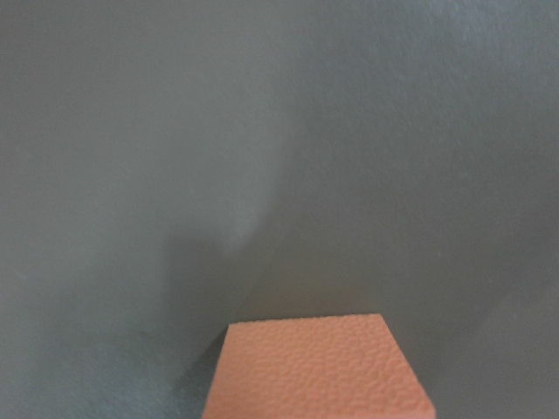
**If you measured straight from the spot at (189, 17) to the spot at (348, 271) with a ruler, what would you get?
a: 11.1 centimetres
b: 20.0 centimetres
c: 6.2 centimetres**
a

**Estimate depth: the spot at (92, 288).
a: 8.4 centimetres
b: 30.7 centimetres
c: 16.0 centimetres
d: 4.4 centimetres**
c

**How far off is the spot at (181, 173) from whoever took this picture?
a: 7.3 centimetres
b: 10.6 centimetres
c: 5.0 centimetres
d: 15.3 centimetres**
d

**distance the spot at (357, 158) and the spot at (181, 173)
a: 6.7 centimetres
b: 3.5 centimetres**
a

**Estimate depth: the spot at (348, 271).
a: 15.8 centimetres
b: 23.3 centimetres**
a

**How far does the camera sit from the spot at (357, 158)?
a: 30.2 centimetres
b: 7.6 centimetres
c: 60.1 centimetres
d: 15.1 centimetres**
d

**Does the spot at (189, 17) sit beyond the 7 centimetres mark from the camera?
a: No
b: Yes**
b

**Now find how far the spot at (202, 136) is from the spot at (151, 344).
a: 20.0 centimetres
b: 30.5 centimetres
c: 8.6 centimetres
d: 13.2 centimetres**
c

